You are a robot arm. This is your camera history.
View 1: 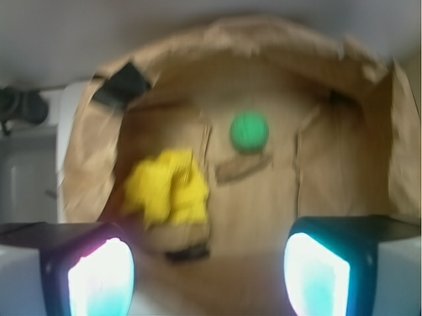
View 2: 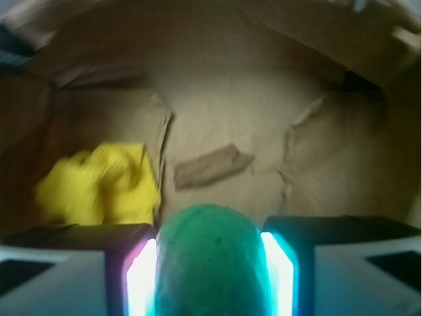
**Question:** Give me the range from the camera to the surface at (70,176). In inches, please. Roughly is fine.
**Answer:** 5 inches

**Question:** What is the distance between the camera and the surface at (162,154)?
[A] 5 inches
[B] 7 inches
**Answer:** B

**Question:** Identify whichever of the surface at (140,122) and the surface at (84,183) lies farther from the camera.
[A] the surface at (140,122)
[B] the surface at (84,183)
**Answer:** A

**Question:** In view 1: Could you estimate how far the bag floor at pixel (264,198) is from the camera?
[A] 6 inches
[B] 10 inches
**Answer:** B

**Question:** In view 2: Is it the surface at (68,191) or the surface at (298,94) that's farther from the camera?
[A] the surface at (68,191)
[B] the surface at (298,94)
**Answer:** B

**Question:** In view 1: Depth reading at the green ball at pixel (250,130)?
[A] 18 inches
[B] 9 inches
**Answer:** B

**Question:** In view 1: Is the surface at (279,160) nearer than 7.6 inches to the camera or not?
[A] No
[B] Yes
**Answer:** A

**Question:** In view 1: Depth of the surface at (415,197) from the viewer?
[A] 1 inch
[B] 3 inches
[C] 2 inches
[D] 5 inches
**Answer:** D

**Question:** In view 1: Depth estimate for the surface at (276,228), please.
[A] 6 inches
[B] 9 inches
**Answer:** B

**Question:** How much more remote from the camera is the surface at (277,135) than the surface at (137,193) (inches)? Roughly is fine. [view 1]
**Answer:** 2 inches

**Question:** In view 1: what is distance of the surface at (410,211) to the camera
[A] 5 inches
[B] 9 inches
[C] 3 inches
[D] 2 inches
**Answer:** A

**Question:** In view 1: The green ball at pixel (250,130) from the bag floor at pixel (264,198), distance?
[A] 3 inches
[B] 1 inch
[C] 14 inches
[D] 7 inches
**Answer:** A

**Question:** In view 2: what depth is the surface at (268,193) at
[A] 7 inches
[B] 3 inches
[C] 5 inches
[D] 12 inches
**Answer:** A

